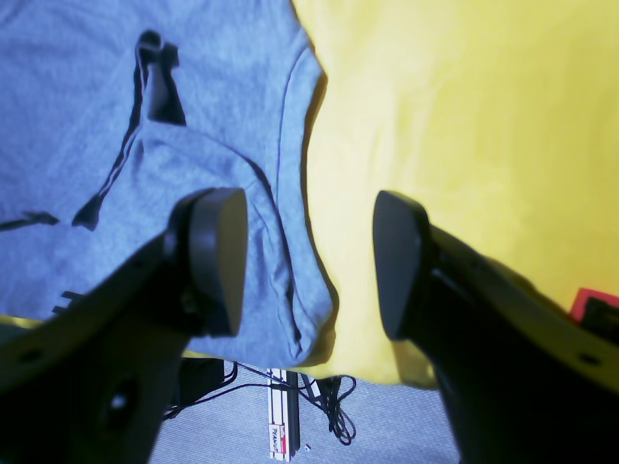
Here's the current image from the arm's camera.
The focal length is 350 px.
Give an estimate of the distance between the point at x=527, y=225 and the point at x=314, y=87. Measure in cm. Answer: 14.5
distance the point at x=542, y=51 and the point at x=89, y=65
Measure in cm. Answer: 33.5
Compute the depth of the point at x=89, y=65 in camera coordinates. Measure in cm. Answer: 29.9
